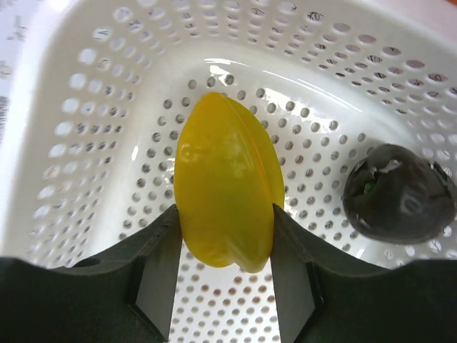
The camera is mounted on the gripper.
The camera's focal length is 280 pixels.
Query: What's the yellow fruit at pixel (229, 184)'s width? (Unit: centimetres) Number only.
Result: 5.3
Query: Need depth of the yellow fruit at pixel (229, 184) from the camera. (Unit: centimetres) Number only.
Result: 11.8
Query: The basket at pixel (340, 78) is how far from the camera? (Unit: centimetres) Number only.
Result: 16.5
